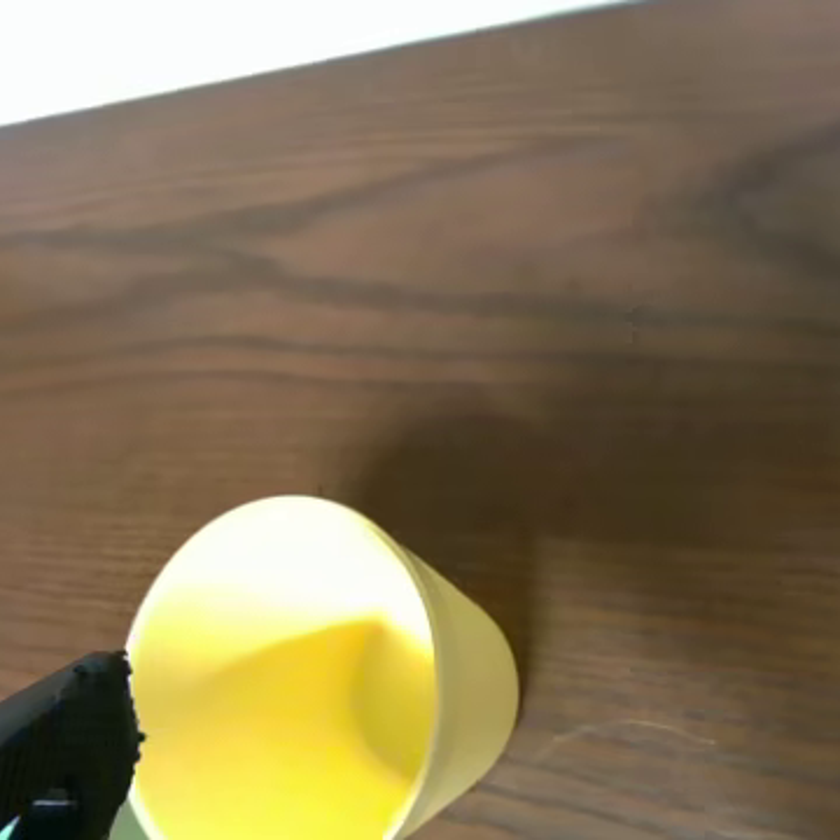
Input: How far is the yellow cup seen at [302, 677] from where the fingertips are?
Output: My estimate: 12.3 cm.
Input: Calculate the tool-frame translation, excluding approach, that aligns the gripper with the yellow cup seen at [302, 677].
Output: It's 4.7 cm left and 7.9 cm down in the gripper's frame.
